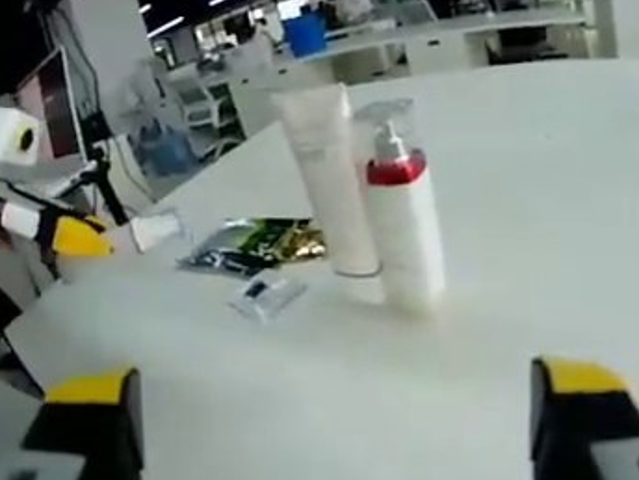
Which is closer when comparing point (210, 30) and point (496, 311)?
point (496, 311)

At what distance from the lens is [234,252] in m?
0.479

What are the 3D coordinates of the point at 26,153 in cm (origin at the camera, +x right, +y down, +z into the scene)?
(-27.2, -7.0, 27.8)

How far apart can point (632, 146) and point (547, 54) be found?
290.8 centimetres

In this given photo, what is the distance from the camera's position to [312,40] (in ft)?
9.036

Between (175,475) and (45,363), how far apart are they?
27.5 centimetres

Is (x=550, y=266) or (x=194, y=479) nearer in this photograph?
(x=194, y=479)

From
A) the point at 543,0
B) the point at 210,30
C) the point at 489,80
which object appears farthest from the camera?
the point at 210,30

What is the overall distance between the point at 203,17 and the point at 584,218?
5.979 meters

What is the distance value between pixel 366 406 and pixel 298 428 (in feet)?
0.162

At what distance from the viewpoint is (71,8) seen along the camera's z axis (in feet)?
10.787

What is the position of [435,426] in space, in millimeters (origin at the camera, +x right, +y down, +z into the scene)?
(71, 119, 217)

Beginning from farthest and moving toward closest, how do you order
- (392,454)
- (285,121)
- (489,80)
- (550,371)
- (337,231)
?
(489,80) > (337,231) > (285,121) > (392,454) > (550,371)

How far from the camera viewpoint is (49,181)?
683 mm

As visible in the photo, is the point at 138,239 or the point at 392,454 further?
the point at 138,239

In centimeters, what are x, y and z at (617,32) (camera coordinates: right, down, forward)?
(190.5, -125.7, 165.9)

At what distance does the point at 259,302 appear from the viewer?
0.380 meters

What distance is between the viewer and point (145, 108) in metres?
3.847

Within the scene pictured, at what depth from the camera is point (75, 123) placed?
1.991 ft

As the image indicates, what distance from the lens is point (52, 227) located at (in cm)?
25.3

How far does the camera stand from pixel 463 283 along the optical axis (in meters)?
0.317

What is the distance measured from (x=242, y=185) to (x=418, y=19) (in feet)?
10.937

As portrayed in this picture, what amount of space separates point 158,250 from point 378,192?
41.4 centimetres
